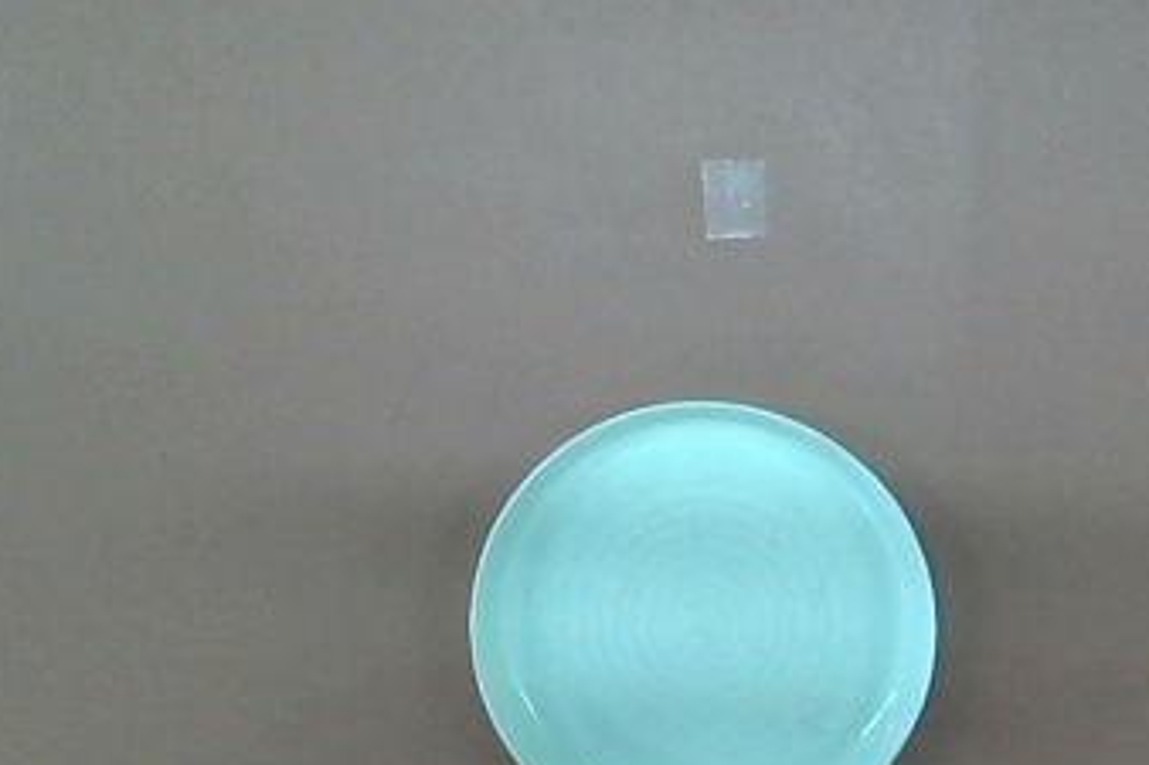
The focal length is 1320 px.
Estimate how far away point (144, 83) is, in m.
0.50
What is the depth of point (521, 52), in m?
0.50
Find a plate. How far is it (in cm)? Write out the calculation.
Location: (705, 589)
Endpoints: (470, 627), (933, 627)
Apparent size = 933 - 470 = 463 px
Physical size ≈ 18.5 cm
Depth = focal length × physical size / apparent size = 1320 × 18.5 / 463 = 52.7 cm
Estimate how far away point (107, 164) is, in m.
0.51
